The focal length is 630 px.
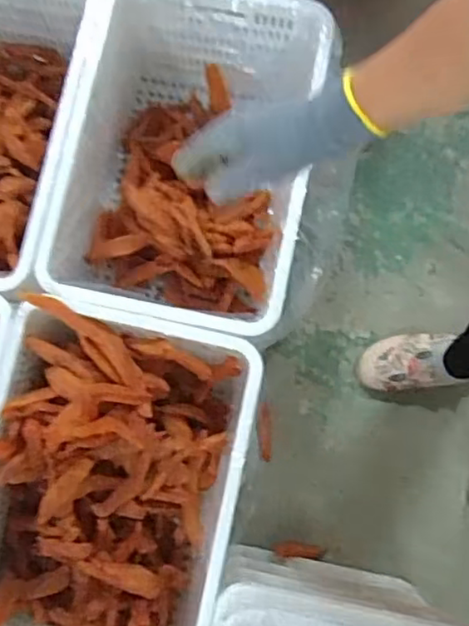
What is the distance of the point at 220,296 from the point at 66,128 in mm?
397

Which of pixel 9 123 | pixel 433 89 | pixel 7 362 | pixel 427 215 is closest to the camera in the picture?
pixel 433 89

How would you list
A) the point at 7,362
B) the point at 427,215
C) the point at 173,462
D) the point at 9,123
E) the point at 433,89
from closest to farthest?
the point at 433,89, the point at 7,362, the point at 173,462, the point at 9,123, the point at 427,215

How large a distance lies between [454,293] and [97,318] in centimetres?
67.3

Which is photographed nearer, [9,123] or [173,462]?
[173,462]

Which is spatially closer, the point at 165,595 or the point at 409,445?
the point at 165,595

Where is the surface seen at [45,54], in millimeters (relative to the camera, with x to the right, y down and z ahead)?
(-369, -502, 1185)

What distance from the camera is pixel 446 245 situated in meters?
1.225

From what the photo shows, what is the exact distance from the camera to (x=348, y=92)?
0.466 meters

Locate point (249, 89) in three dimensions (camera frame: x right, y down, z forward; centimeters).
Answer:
(2.4, -41.6, 117.0)

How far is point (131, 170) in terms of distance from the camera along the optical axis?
43.94 inches

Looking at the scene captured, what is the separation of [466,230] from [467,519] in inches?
20.69

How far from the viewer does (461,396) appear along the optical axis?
1.159 metres

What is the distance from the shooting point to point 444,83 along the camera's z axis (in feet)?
1.402

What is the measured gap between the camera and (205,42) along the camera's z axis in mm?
1104

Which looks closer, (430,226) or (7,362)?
(7,362)

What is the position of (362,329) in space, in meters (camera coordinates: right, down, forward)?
(0.233, 0.029, 1.189)

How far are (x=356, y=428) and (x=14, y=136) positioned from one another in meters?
0.810

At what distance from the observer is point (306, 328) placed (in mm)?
1183

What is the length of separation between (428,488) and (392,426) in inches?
4.74

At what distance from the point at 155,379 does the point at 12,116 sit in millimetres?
595

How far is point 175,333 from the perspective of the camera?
90.0 centimetres

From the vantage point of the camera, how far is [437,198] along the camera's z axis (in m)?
1.232
